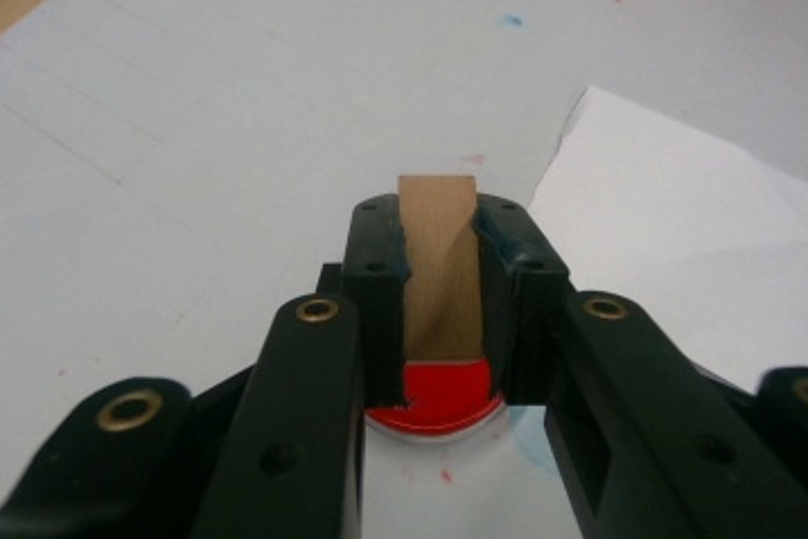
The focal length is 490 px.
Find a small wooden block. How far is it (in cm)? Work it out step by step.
Pixel: (436, 197)
Edge pixels: (438, 178), (444, 360)
Size in the image = √((444 - 438)² + (360 - 178)²) = 182 px
Real size ≈ 3.9 cm
Distance = focal length × real size / size in the image = 490 × 3.9 / 182 = 10.5 cm
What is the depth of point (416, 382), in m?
0.18
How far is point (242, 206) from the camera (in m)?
0.24
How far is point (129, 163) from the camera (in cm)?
25.4
